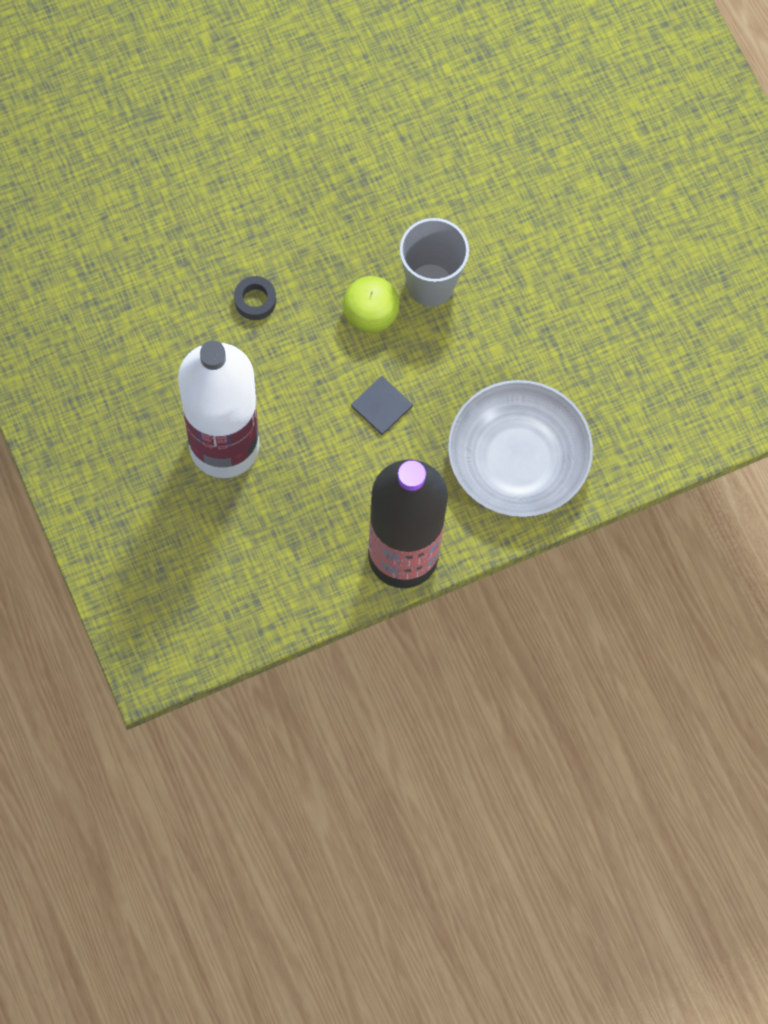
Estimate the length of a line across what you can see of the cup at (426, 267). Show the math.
Actual size ~ 10.9 cm
Endpoints: (413, 297), (447, 221)
Apparent size = sqrt((447 - 413)**2 + (297 - 221)**2) = 83 px
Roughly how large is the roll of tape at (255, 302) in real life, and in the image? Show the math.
Actual size ~ 5.8 cm
Endpoints: (255, 276), (255, 319)
Apparent size = 319 - 276 = 43 px
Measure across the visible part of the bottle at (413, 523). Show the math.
Actual size ~ 8.5 cm
Endpoints: (370, 521), (443, 526)
Apparent size = sqrt((443 - 370)**2 + (526 - 521)**2) = 73 px
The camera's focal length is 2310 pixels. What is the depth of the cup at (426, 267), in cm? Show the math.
Distance from the camera = focal length * actual size / apparent size = 2310 * 10.9 / 83 = 303.4 cm
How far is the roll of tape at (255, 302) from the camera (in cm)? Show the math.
Distance from the camera = focal length * actual size / apparent size = 2310 * 5.8 / 43 = 311.6 cm
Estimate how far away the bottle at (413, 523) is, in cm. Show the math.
Distance from the camera = focal length * actual size / apparent size = 2310 * 8.5 / 73 = 269.0 cm
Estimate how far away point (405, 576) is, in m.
2.81
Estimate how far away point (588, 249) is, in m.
3.01
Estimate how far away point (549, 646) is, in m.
3.68
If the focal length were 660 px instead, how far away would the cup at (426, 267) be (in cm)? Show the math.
Distance from the camera = focal length * actual size / apparent size = 660 * 10.9 / 83 = 86.7 cm
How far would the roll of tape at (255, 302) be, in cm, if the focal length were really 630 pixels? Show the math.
Distance from the camera = focal length * actual size / apparent size = 630 * 5.8 / 43 = 85.0 cm
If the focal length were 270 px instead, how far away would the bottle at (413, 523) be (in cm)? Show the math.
Distance from the camera = focal length * actual size / apparent size = 270 * 8.5 / 73 = 31.4 cm
